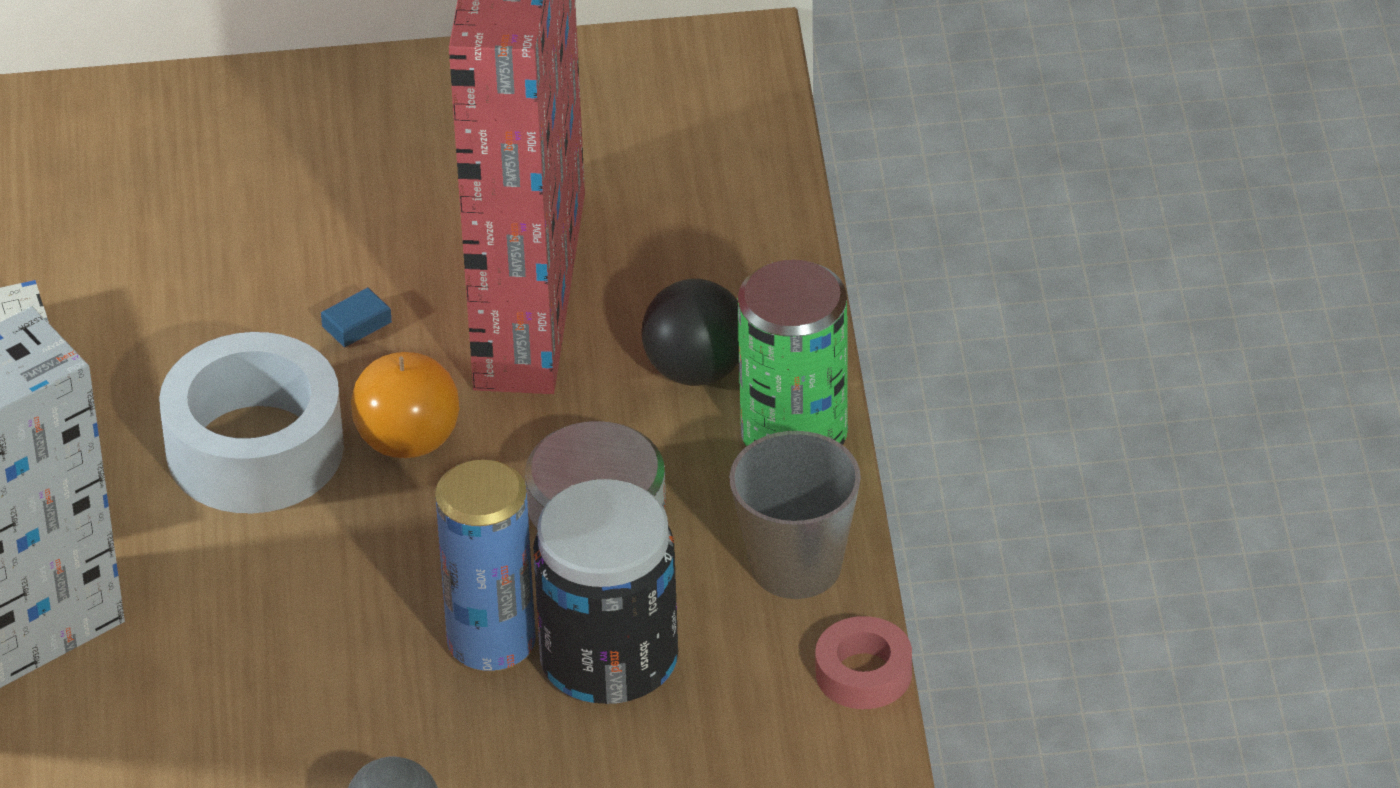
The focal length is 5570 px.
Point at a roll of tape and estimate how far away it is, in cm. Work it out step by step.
Location: (259, 460)
Endpoints: (163, 431), (340, 414)
Span in the image = √((340 - 163)² + (431 - 414)²) = 178 px
Physical span ≈ 10.8 cm
Distance from the camera = focal length · physical span / span in the image = 5570 · 10.8 / 178 = 338.0 cm
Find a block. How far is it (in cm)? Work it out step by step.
Location: (356, 317)
Endpoints: (328, 332), (384, 302)
Span in the image = √((384 - 328)² + (332 - 302)²) = 64 px
Physical span ≈ 4.1 cm
Distance from the camera = focal length · physical span / span in the image = 5570 · 4.1 / 64 = 356.8 cm
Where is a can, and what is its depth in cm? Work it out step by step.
Location: (793, 351)
Endpoints: (791, 260), (794, 430)
Span in the image = √((794 - 791)² + (430 - 260)²) = 170 px
Physical span ≈ 10.5 cm
Distance from the camera = focal length · physical span / span in the image = 5570 · 10.5 / 170 = 344.0 cm
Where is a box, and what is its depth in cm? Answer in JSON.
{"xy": [517, 183], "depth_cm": 335.7}
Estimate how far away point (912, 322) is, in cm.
446.4
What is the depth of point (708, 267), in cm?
356.1
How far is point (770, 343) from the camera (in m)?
3.355
